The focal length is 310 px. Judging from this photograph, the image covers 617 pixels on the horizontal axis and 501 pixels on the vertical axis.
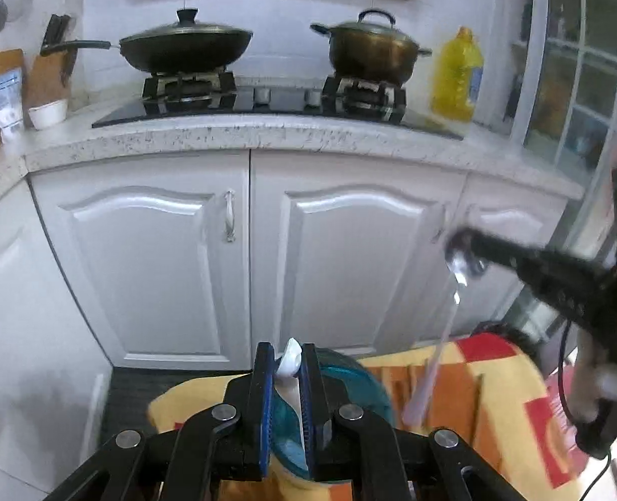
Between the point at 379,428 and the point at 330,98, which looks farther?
the point at 330,98

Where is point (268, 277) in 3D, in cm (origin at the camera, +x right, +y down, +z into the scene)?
(-8.8, 5.9, 66.8)

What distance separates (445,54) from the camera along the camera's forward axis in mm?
860

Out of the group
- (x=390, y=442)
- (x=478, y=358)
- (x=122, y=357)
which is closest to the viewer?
(x=390, y=442)

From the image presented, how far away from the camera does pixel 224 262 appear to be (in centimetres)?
62.2

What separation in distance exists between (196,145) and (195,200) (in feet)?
0.378

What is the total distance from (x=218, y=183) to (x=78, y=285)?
0.440 m

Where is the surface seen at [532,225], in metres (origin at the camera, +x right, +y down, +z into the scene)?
(0.638, -0.087, 0.712)

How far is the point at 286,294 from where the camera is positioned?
2.322ft

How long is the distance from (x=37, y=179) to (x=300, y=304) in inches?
25.81

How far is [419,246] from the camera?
2.242 ft

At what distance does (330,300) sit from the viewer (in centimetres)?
74.5

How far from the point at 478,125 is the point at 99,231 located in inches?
50.36

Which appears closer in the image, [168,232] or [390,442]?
[390,442]

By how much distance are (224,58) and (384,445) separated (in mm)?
758

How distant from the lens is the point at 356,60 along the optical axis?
63.5 cm

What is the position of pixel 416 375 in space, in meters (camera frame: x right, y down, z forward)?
(0.162, 0.179, 0.409)

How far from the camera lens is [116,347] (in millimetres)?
737

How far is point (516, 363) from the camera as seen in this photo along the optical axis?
43.7 cm

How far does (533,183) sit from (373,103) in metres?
0.442

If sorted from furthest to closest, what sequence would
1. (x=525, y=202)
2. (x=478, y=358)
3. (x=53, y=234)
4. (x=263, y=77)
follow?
(x=263, y=77) → (x=525, y=202) → (x=53, y=234) → (x=478, y=358)

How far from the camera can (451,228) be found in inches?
26.25

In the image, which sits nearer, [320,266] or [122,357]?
[320,266]
